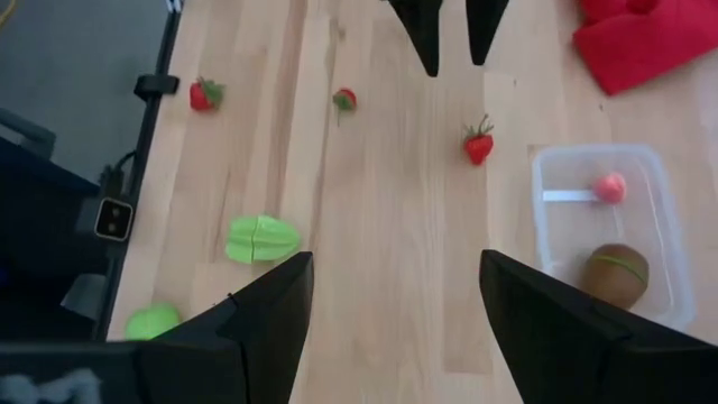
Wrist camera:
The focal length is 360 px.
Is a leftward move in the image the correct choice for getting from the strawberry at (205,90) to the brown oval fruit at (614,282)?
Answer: no
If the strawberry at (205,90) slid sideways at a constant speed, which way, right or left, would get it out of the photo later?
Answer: right
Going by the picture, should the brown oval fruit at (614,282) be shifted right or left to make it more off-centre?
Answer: right
